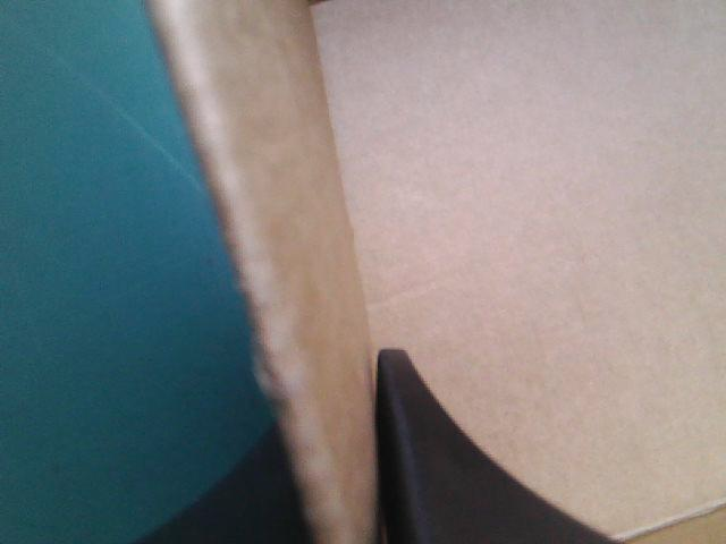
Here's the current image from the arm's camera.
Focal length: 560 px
<question>What is the distance between the camera and the spot at (32, 90)? Measure in metres.</question>
<answer>I'd say 0.218 m.</answer>
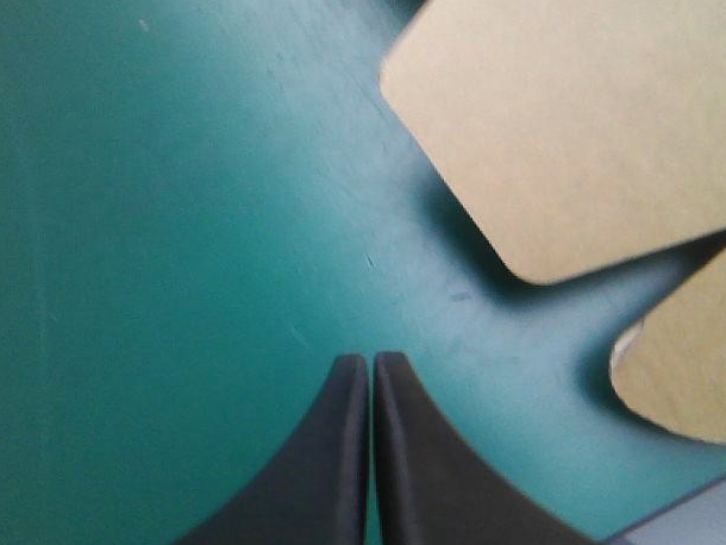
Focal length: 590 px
<question>What is the distance between the camera and the spot at (91, 258)? Measure in metres.</question>
<answer>I'd say 0.324 m.</answer>
